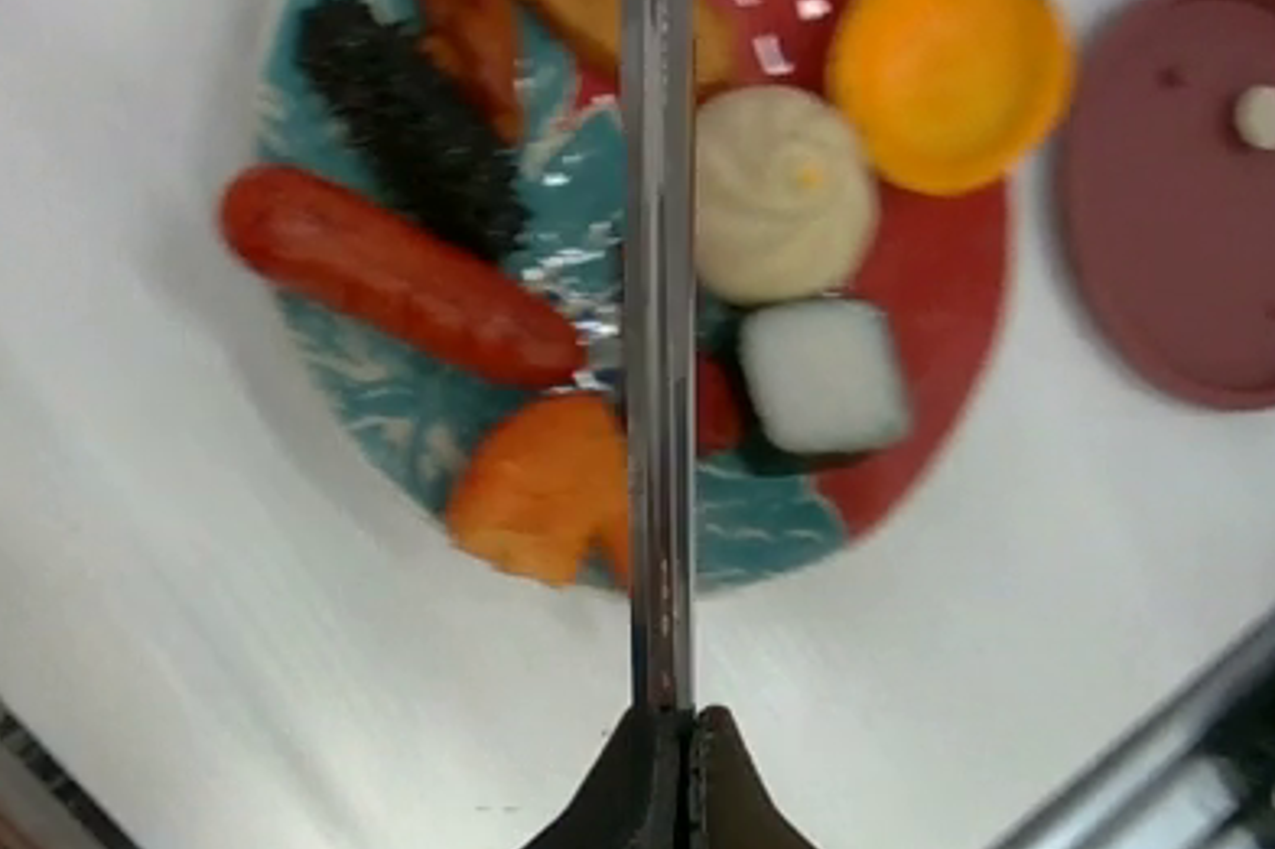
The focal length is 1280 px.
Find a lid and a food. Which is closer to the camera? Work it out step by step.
Lid: at (1227, 151), depth: about 42.4 cm
Food: at (317, 239), depth: about 28.3 cm
Depths: 28.3 < 42.4
Closer to the camera: food
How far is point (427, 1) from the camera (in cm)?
31.5
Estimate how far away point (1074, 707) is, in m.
0.417
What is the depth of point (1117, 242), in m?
0.410
